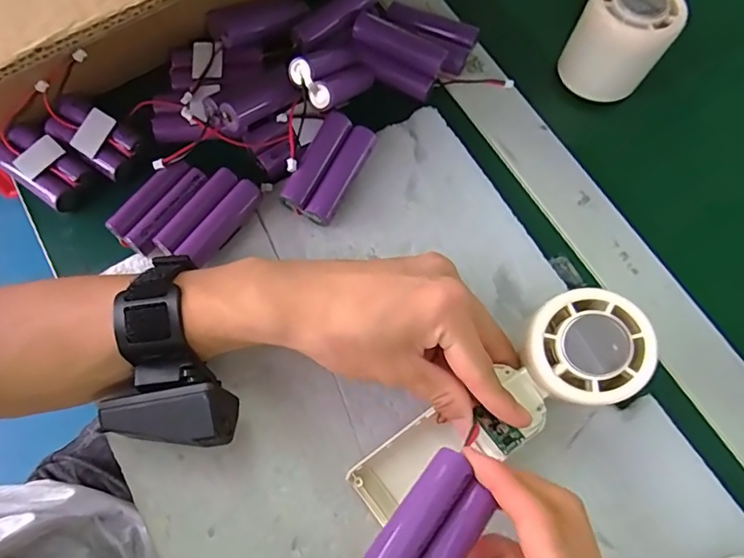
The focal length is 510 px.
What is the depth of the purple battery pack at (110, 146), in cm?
35.1
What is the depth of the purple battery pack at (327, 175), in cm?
32.8
